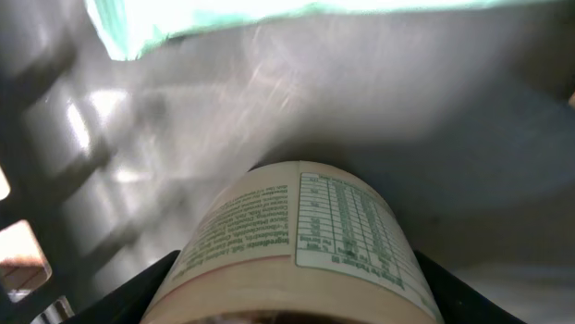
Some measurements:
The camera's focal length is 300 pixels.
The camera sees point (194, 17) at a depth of 3.2 inches.
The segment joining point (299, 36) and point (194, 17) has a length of 1.1 inches.
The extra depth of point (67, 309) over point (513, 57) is 1.6 inches.
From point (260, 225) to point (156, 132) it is 2.2 inches.
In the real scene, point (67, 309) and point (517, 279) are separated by 6.5 inches, point to point.
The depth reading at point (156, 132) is 4.0 inches.
